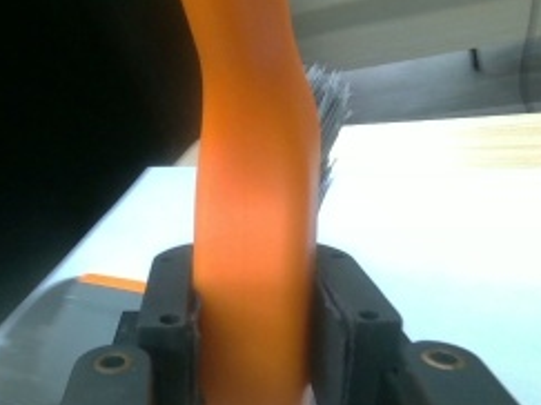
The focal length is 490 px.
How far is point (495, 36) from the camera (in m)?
1.197
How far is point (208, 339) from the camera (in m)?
0.088
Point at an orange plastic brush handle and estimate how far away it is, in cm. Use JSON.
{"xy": [259, 161], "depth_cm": 8.3}
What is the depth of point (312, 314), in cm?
8.9
